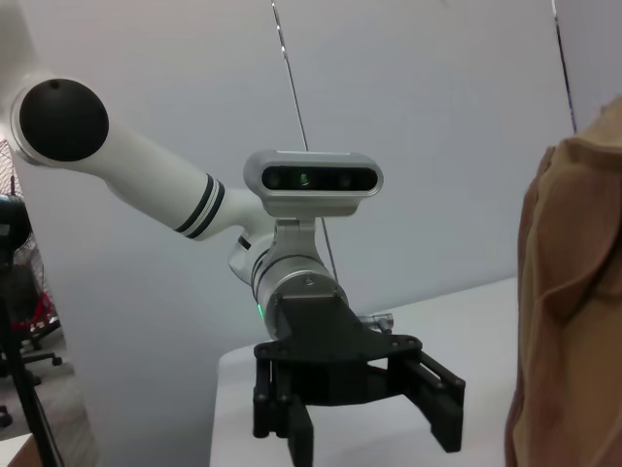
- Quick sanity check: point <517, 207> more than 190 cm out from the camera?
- No
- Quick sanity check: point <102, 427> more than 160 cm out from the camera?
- No
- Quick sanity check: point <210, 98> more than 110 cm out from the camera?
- No
